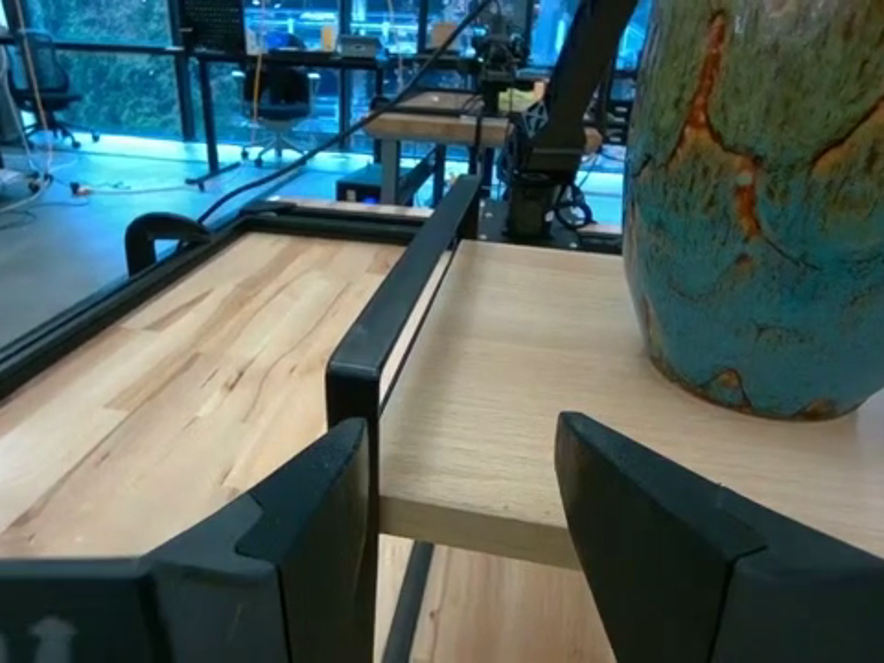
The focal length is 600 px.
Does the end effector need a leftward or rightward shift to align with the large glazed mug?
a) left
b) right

b

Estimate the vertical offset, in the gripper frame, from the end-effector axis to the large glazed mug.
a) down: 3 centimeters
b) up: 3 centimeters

b

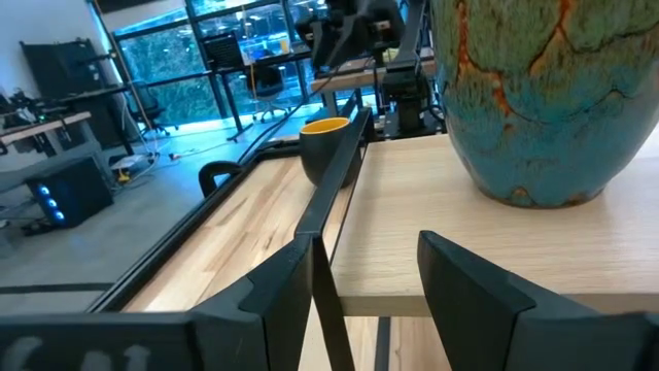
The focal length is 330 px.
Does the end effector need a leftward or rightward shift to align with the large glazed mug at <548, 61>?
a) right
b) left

a

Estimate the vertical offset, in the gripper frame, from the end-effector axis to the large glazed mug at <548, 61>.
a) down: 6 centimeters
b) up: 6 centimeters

b

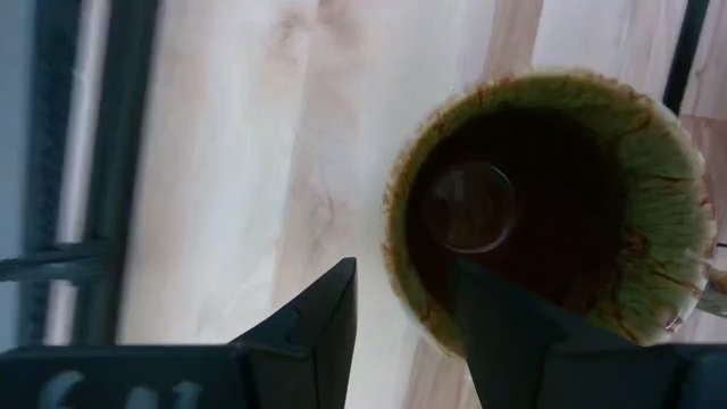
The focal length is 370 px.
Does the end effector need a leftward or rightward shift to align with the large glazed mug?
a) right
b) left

a

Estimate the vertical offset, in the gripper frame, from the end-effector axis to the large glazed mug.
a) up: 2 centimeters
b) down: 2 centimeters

a

